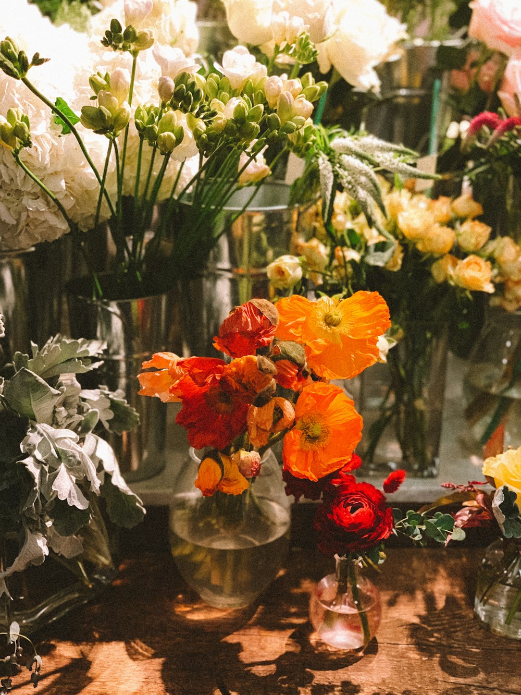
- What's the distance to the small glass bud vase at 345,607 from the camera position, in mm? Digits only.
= 1237
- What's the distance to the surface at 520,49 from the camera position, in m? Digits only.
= 1.438
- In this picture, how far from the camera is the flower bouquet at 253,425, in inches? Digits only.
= 41.4
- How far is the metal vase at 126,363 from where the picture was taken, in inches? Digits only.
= 52.2
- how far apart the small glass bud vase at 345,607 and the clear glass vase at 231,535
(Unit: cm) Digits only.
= 15.5
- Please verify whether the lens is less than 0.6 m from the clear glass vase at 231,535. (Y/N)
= N
